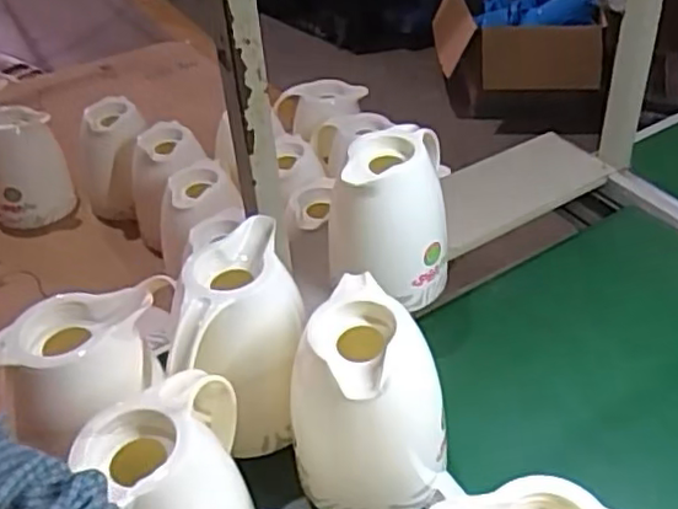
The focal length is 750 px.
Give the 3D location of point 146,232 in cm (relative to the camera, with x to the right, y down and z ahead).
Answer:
(-33.4, -3.9, 134.2)

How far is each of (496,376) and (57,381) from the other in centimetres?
45.2

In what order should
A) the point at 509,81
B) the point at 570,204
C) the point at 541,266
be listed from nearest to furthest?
the point at 541,266 < the point at 570,204 < the point at 509,81

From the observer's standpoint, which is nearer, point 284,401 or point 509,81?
point 284,401

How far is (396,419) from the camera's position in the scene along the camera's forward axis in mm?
654

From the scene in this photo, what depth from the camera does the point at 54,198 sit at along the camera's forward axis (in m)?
1.46

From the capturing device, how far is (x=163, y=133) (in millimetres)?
1296

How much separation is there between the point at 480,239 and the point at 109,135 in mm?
702

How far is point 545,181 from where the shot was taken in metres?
1.08

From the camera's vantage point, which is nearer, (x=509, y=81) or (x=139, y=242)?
(x=139, y=242)

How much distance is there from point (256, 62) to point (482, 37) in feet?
6.87

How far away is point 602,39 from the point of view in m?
2.50

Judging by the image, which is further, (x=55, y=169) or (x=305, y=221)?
(x=55, y=169)

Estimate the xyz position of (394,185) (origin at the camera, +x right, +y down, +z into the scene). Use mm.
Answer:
(63, -78, 836)

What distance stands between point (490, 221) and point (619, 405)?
0.33m

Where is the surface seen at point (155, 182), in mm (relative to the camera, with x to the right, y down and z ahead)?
(-298, -118, 1244)

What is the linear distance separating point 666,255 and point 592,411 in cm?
28.5

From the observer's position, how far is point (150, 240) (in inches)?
53.25

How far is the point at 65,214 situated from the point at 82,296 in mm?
800

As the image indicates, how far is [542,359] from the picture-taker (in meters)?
0.85

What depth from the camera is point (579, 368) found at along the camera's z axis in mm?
835

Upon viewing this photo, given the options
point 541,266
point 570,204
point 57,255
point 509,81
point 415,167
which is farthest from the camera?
point 509,81

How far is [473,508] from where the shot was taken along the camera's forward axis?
50.9 centimetres
